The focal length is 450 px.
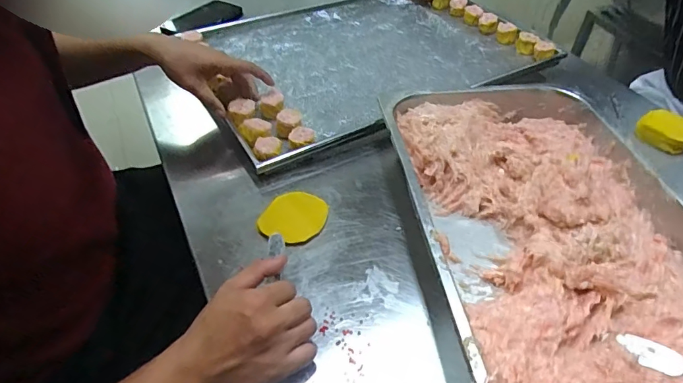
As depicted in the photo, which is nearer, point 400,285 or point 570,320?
point 570,320

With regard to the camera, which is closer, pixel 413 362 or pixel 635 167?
pixel 413 362

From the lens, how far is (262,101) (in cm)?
69.7

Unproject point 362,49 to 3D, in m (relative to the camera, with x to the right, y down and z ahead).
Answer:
(0.043, -0.274, 0.867)

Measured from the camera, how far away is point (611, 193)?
54.6 centimetres

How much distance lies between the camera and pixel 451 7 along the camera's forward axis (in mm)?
956

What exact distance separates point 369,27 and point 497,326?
68.7 centimetres

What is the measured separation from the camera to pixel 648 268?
0.458m

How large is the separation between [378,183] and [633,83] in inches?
29.71

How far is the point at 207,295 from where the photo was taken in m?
0.611

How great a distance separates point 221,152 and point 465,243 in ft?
1.078

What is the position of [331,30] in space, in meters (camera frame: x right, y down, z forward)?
(-0.017, -0.322, 0.908)

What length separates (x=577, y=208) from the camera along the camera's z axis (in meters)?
0.492

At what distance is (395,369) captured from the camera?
0.434 meters

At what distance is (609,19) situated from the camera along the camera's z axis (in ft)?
4.737

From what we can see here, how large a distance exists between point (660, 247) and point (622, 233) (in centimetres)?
5.1

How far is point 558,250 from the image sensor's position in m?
0.469

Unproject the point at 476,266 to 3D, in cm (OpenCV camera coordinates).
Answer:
(15.4, 8.6, 50.3)

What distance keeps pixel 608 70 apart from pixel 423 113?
4.161 ft

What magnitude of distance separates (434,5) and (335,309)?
764mm

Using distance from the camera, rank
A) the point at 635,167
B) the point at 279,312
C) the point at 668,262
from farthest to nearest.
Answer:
the point at 635,167, the point at 668,262, the point at 279,312

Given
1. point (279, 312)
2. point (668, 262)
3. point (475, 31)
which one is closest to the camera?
point (279, 312)

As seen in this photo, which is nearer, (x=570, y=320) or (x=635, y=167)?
(x=570, y=320)
